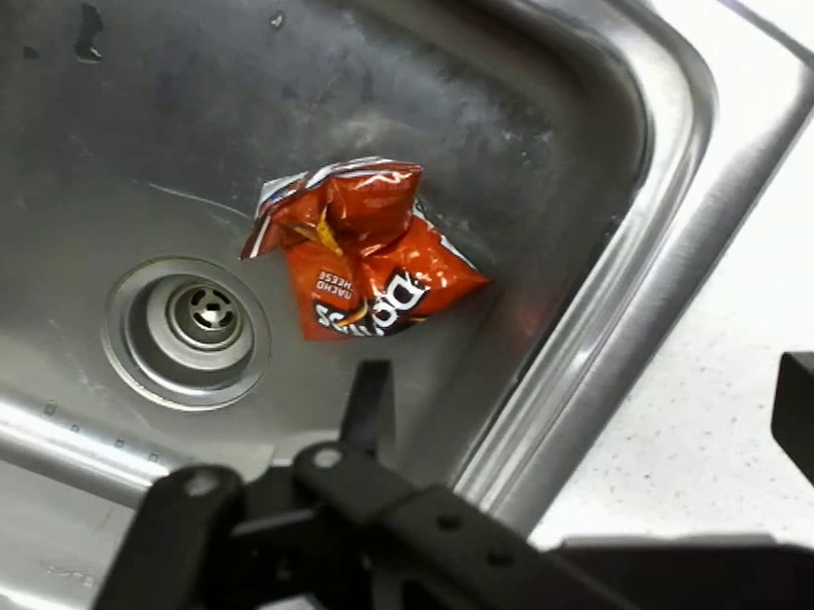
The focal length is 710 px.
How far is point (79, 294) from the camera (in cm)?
48.1
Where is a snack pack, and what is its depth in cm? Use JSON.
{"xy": [381, 271], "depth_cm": 42.2}
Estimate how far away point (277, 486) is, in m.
0.12
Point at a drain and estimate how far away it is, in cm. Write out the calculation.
Position in the image: (187, 338)
Endpoints: (106, 325), (269, 343)
Size in the image = √((269 - 106)² + (343 - 325)²) = 164 px
Physical size ≈ 11.4 cm
Distance from the camera = focal length · physical size / size in the image = 710 · 11.4 / 164 = 49.4 cm
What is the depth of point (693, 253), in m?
0.33
